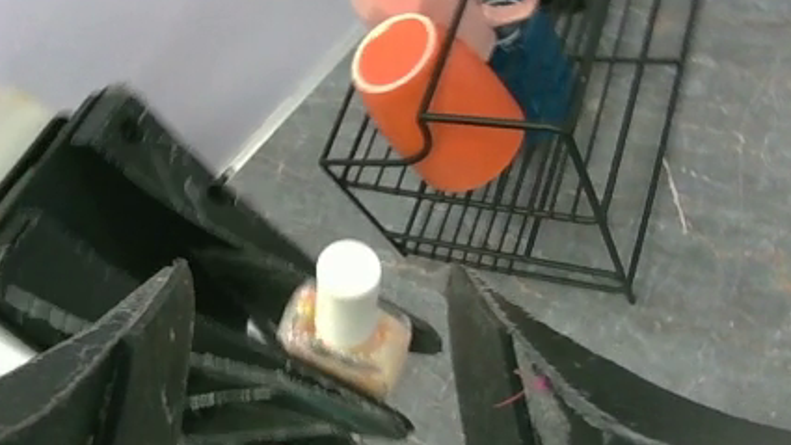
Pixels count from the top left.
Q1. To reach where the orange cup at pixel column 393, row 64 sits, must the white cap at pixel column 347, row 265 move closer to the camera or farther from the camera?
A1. farther

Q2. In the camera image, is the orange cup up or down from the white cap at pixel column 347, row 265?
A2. up

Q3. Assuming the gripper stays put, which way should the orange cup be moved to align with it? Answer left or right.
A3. left

